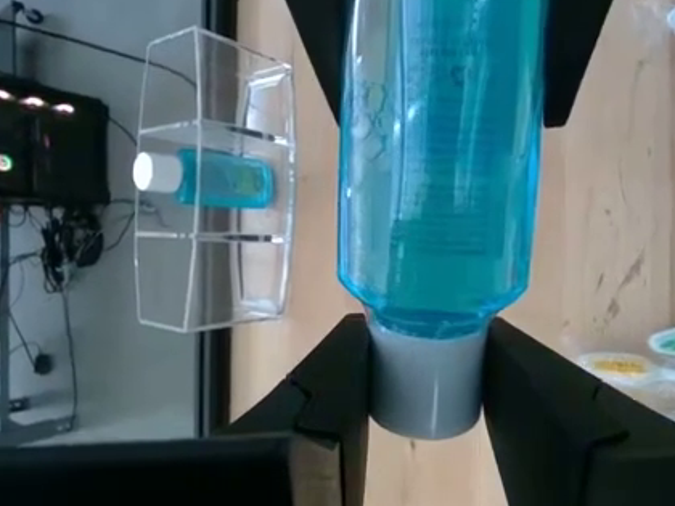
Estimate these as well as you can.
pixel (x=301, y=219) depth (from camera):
362 mm
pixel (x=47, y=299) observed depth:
2680 mm
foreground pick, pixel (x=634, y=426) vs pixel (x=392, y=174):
pixel (x=634, y=426)
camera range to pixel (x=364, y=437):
74 mm
